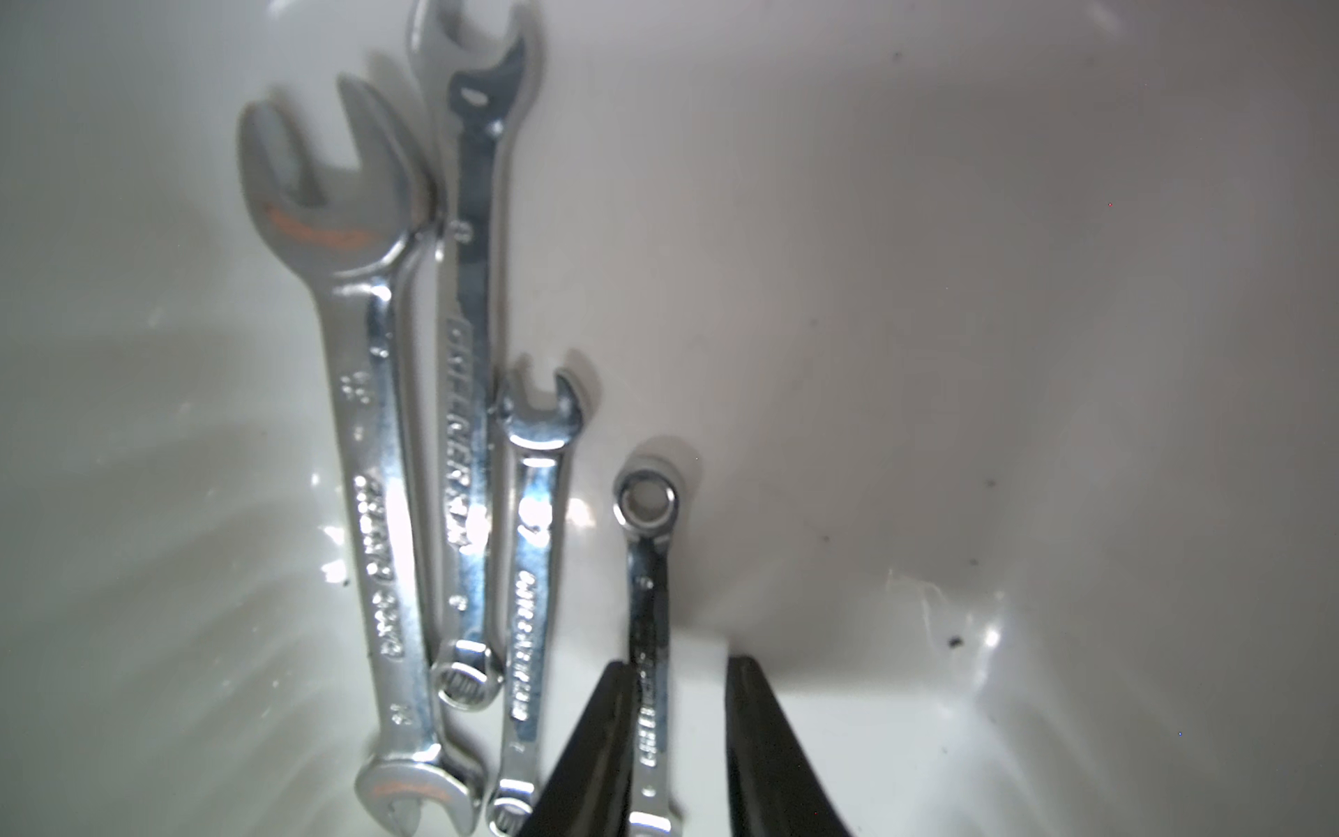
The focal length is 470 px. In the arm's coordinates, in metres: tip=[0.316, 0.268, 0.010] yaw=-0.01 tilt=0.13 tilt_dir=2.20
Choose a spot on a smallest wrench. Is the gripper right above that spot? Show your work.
Smallest wrench: at (646, 580)
Where the gripper would land: (673, 684)
Offset right in the image: about -0.004 m
Offset up in the image: about 0.026 m
Image right, in the arm's axes = (cos(yaw), sin(yaw)) = (cos(-0.01), sin(-0.01)) = (1.000, -0.010)
Image up, in the arm's axes = (-sin(yaw), cos(yaw)) = (0.010, 1.000)
Move = offset right * image right + offset up * image up = -0.004 * (1.000, -0.010) + 0.026 * (0.010, 1.000) = (-0.004, 0.026) m
New position = tip + move = (0.316, 0.268) + (-0.004, 0.026) = (0.312, 0.294) m
Length of the move = sqrt((-0.004)^2 + 0.026^2) = 0.026 m
Lined up (within 0.02 m)? 0.026 >= 0.02, so no
